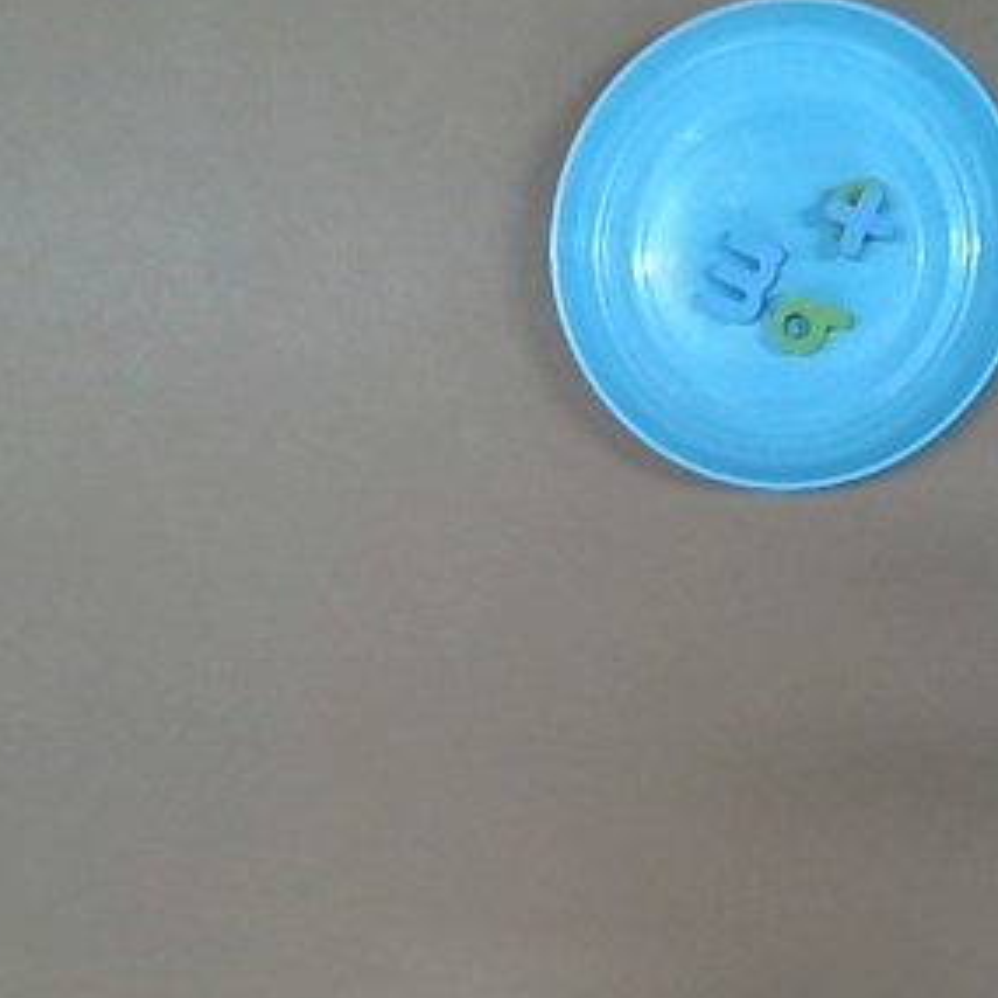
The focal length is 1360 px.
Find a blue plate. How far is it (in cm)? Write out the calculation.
Position in the image: (796, 204)
Edge pixels: (618, 414), (964, 68)
Span in the image = √((964 − 618)² + (414 − 68)²) = 489 px
Physical span ≈ 19.9 cm
Depth = focal length × physical span / span in the image = 1360 × 19.9 / 489 = 55.3 cm
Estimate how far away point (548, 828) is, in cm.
64.0
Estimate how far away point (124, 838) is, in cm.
64.7
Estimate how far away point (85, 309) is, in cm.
60.0
